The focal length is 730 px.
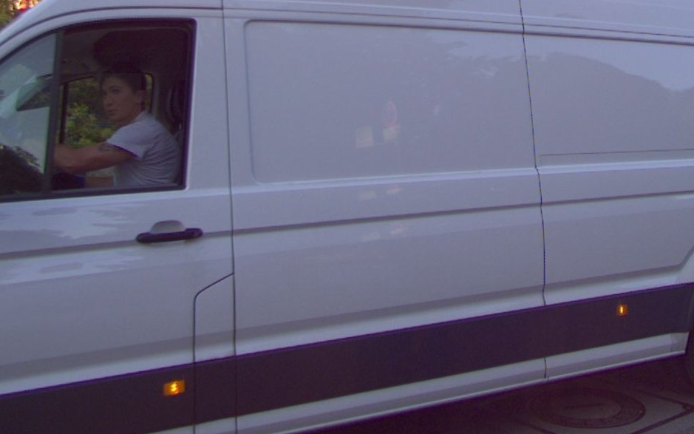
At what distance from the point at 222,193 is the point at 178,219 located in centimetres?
20

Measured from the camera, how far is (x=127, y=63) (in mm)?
3384

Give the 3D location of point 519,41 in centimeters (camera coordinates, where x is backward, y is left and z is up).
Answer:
(-380, -92, 90)

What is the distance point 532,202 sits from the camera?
3727 millimetres

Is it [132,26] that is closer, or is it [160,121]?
[132,26]

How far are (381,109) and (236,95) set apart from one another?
69 cm

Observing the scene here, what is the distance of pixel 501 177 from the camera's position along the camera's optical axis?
3695 mm

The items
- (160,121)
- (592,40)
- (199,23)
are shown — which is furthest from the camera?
(592,40)

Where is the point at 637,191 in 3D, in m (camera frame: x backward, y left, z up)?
(-3.96, -1.63, 0.13)

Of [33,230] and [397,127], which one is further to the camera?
[397,127]

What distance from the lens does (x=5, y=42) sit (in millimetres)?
2993

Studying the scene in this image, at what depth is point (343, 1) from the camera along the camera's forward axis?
11.4 ft

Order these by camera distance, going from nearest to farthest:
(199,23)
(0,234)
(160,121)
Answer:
(0,234) < (199,23) < (160,121)

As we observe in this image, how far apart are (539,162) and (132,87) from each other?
200 cm

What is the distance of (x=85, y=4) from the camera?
122 inches

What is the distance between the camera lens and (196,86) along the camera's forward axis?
3.24 metres

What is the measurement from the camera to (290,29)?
11.2ft

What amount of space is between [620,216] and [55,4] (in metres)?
2.91

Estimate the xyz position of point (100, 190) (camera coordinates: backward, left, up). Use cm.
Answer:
(-307, 96, 11)

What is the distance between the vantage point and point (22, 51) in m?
3.12

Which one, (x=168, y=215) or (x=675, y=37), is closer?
(x=168, y=215)

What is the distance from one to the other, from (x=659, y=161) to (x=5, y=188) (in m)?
3.25

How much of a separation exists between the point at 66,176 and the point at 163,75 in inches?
22.4
